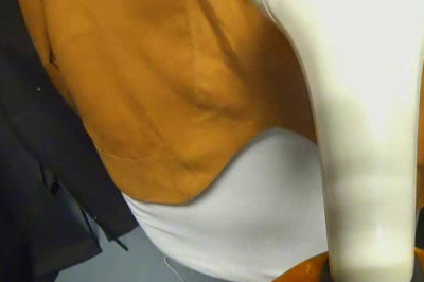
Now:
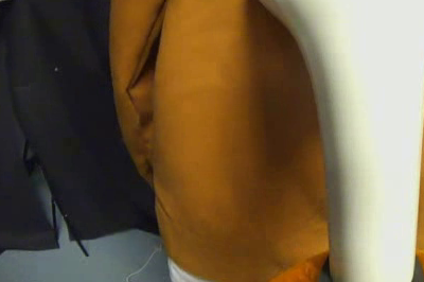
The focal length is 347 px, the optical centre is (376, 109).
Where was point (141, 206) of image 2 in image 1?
hidden
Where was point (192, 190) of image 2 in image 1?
[110, 117]
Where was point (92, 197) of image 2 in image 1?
[111, 192]
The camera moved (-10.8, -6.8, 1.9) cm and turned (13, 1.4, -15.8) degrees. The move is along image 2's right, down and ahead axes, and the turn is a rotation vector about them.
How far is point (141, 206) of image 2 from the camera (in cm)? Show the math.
Same point in image 1: hidden, so can't triangulate
Depth ≈ 84.0 cm
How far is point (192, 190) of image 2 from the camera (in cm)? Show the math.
Same point in image 1: (110, 117)
Lens distortion: too large to triangulate
Depth ≈ 20.8 cm
